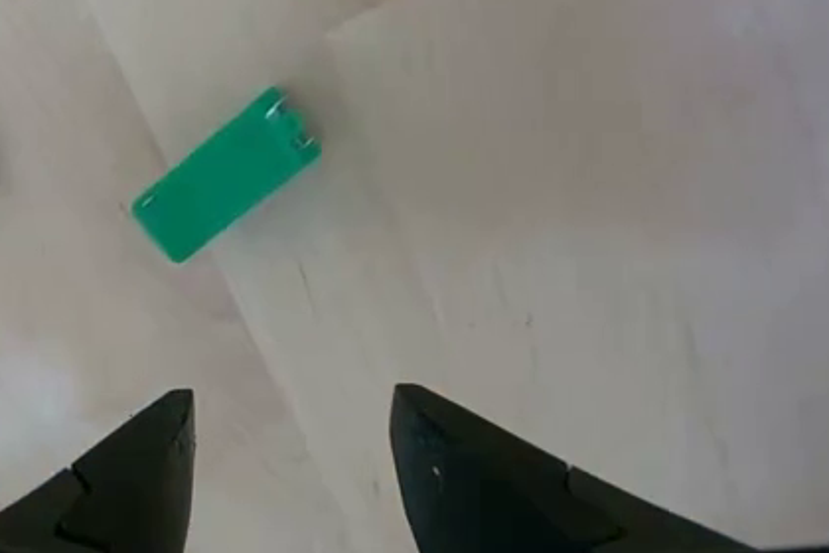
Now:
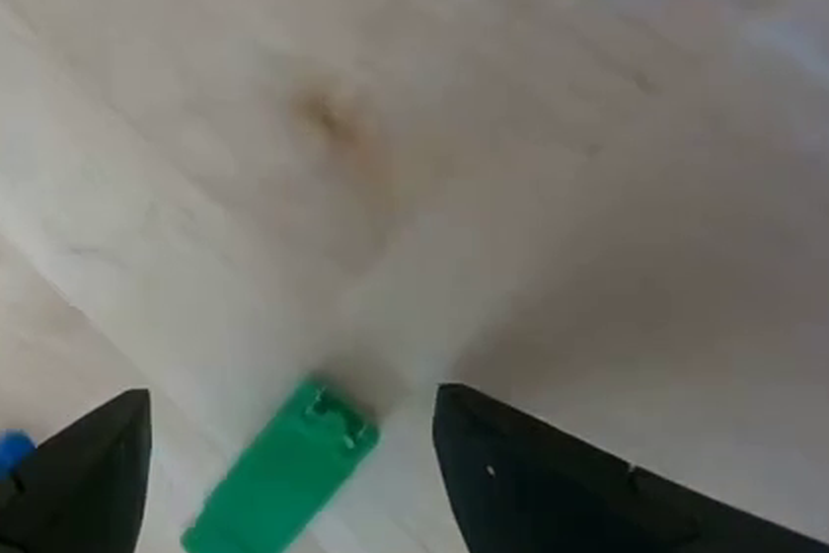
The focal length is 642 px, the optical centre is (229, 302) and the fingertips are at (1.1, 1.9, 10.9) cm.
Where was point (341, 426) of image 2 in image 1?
[294, 127]
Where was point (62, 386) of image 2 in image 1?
[21, 50]
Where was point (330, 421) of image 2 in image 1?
[286, 120]
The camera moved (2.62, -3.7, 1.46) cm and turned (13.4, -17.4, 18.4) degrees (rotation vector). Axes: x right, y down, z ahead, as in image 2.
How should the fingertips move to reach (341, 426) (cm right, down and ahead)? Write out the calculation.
Match in image 1: (294, 127)
Lens distortion: small
With the camera's turn undone = (294, 127) rotated by (-13.4, 17.4, -18.4) degrees = (456, 230)
Parallax in y = 230 − 426 = -196 px
Pixels from centre = 230 − 302 = -72 px
Depth = (focal length × move down − pixels from centre × move ahead) ÷ parallax = (642 × (-3.7) − (-72) × 1.46) ÷ (-196) = (-2375.4 − (-105.12)) ÷ (-196) = -2270.28 ÷ (-196) = 11.6 cm
Right of the camera = (x − centre x) × depth ÷ focal length = (341 − 229) × 11.6 ÷ 642 = 2.0 cm
Down from the camera = (y − centre y) × depth ÷ focal length = (426 − 302) × 11.6 ÷ 642 = 2.2 cm
Offset = (right, down, depth) − fingertips = (2.0, 2.2, 11.6) − (1.1, 1.9, 10.9) = (0.9, 0.3, 0.7) cm
Is that point where the fingertips would close? maybe
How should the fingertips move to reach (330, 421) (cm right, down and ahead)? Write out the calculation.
Match in image 1: (286, 120)
Lens distortion: small
With the camera's turn undone = (286, 120) rotated by (-13.4, 17.4, -18.4) degrees = (445, 227)
Parallax in y = 227 − 421 = -194 px
Pixels from centre = 227 − 302 = -75 px
Depth = (focal length × move down − pixels from centre × move ahead) ÷ parallax = (642 × (-3.7) − (-75) × 1.46) ÷ (-194) = (-2375.4 − (-109.5)) ÷ (-194) = -2265.9 ÷ (-194) = 11.7 cm
Right of the camera = (x − centre x) × depth ÷ focal length = (330 − 229) × 11.7 ÷ 642 = 1.8 cm
Down from the camera = (y − centre y) × depth ÷ focal length = (421 − 302) × 11.7 ÷ 642 = 2.2 cm
Offset = (right, down, depth) − fingertips = (1.8, 2.2, 11.7) − (1.1, 1.9, 10.9) = (0.7, 0.3, 0.8) cm
Is that point where the fingertips would close? maybe
